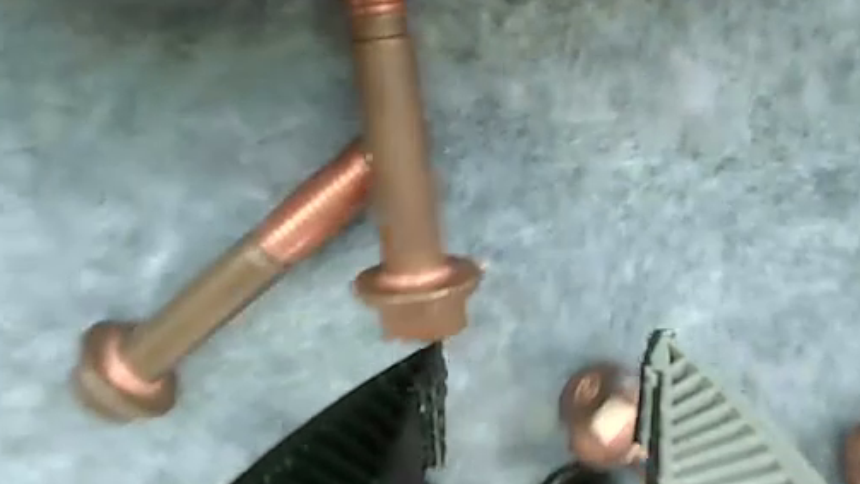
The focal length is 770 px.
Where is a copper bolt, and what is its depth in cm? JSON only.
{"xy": [123, 377], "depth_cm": 13.7}
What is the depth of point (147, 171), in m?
0.132
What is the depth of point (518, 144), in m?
0.126
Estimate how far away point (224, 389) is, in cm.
15.4
